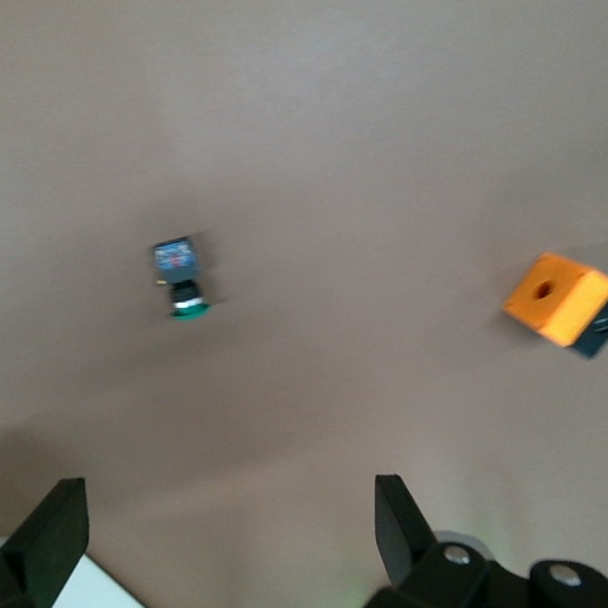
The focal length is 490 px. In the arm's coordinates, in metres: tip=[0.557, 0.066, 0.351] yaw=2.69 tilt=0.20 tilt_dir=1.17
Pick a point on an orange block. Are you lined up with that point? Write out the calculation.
Orange block: at (560, 297)
Going straight down, the gripper lands at: (245, 257)
Gap right in the image: about 0.299 m
Gap up in the image: about -0.030 m
Image right, in the arm's axes = (cos(yaw), sin(yaw)) = (cos(2.69), sin(2.69)) = (-0.900, 0.436)
Image up, in the arm's axes = (-sin(yaw), cos(yaw)) = (-0.436, -0.900)
Move = gap right * image right + gap up * image up = 0.299 * (-0.900, 0.436) + (-0.030) * (-0.436, -0.900) = (-0.256, 0.157) m
Goal = tip + move = (0.557, 0.066) + (-0.256, 0.157) = (0.301, 0.223) m
Distance to move = sqrt((-0.256)^2 + 0.157^2) = 0.300 m
Lined up (within 0.02 m)? 0.300 >= 0.02, so no
